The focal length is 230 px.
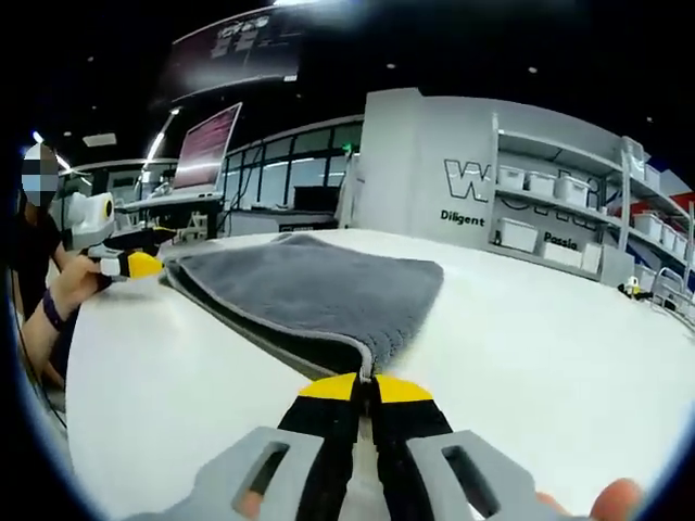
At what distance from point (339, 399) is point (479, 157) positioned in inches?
114.92

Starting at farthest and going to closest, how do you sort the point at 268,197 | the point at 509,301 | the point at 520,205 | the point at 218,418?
the point at 268,197, the point at 520,205, the point at 509,301, the point at 218,418

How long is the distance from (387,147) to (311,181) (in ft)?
6.524

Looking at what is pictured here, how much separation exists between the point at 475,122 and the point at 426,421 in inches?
122.75

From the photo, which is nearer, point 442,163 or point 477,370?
point 477,370

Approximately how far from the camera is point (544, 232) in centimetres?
198.6

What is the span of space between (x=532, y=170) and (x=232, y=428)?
9.746ft

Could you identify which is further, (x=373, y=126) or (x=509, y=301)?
(x=373, y=126)

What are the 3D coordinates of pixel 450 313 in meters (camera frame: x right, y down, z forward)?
(0.106, 0.050, 0.259)

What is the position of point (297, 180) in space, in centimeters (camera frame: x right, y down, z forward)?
(-130.6, -183.2, 423.1)

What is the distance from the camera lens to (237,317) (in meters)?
0.188

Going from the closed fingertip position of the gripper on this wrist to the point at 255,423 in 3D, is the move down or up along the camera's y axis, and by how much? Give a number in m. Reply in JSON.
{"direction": "down", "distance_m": 0.025}

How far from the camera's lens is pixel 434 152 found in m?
2.469

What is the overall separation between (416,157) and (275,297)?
282.5 cm

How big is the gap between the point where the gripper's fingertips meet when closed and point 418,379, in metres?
0.038

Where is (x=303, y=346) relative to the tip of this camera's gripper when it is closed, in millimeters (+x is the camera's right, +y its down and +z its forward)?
(-54, 0, 30)

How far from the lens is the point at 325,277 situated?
0.298m

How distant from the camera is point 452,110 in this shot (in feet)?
7.277

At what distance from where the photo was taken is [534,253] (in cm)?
182.6

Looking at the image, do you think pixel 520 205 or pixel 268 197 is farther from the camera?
pixel 268 197

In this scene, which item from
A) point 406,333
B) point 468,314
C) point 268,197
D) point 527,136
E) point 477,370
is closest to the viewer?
point 477,370

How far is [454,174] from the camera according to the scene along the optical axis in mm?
2419

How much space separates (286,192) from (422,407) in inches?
194.05

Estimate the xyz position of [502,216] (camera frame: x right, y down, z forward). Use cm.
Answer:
(160.4, -63.3, 222.3)

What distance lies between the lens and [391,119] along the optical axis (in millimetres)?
2445

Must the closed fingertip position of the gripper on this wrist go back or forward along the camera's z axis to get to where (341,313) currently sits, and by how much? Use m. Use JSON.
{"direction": "forward", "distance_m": 0.080}

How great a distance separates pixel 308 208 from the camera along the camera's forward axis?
3705mm
